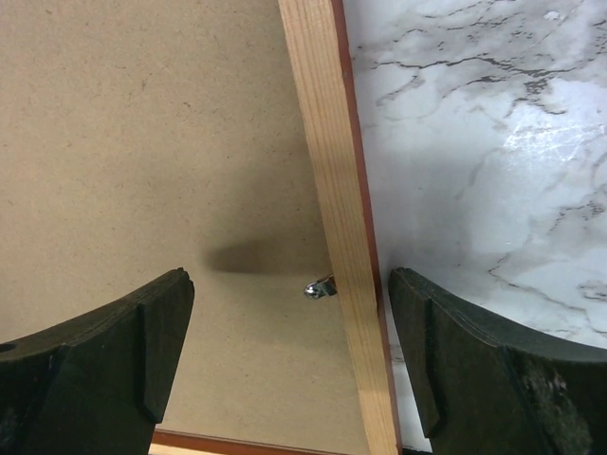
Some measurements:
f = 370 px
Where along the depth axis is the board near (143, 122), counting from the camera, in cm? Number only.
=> 14.1
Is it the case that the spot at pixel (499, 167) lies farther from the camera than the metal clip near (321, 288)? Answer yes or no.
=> No.
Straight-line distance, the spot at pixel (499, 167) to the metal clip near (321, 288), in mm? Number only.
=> 81
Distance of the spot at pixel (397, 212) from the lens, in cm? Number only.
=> 13.8
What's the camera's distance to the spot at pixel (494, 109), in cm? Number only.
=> 11.4
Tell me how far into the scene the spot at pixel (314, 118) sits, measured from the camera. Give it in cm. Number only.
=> 11.6
